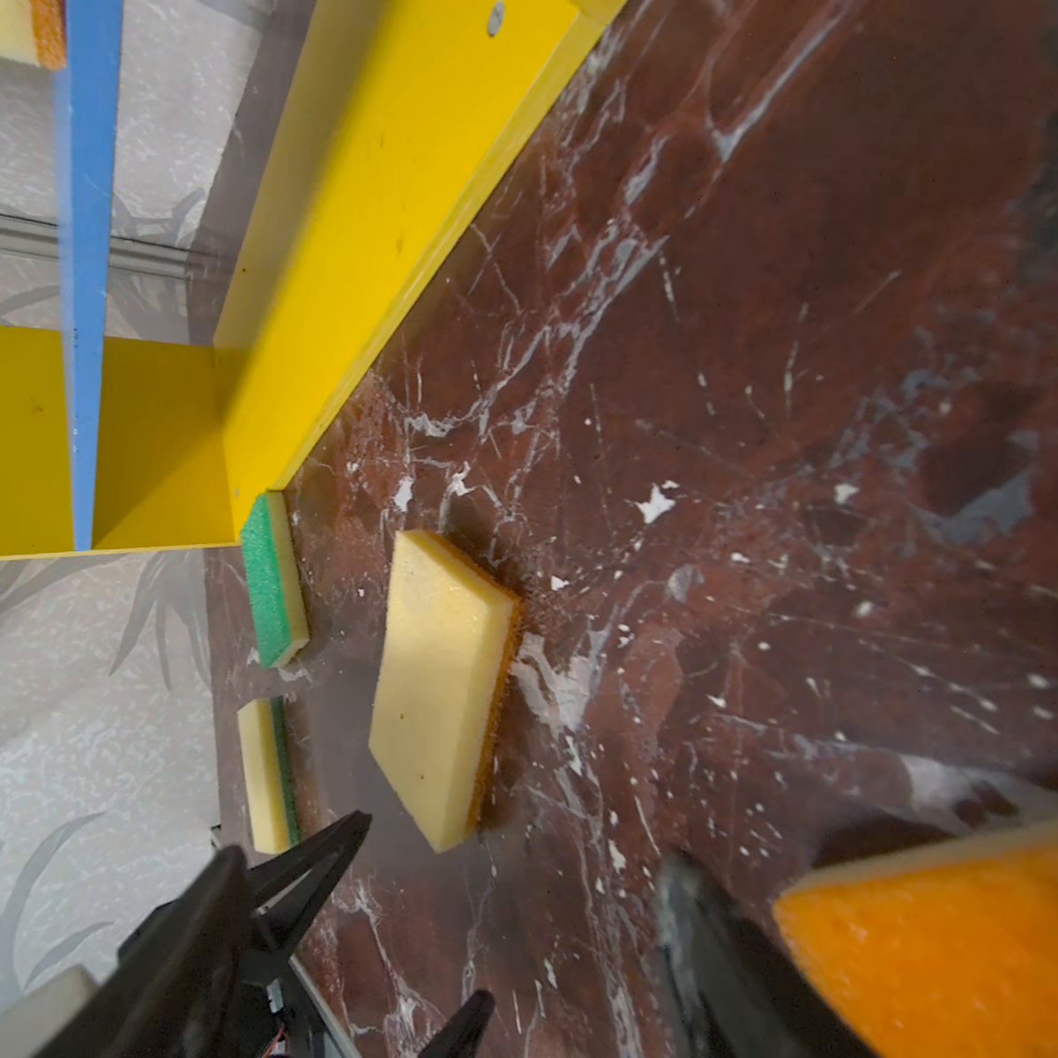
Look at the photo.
**Guess the length of the pale sponge at (x=451, y=622). [millimeters]**
about 120 mm

**Identify whichever of the orange-backed sponge at (x=11, y=41) and the pale sponge at (x=451, y=622) lies farther from the camera.**
the pale sponge

**What's the depth to the green sponge at (x=269, y=556)? [millimeters]**
about 458 mm

